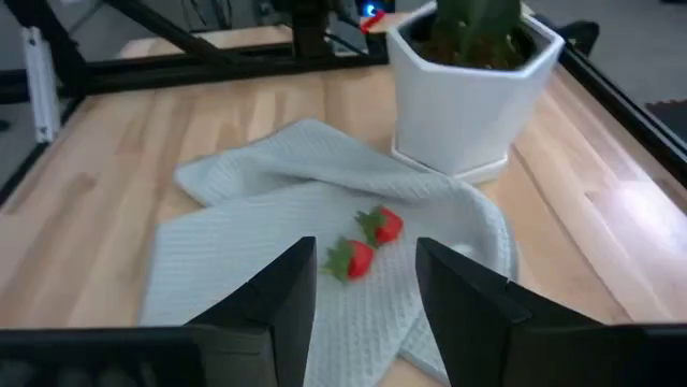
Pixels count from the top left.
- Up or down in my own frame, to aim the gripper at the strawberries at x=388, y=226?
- Down.
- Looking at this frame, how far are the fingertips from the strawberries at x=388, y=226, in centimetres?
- Approximately 20.1 cm.
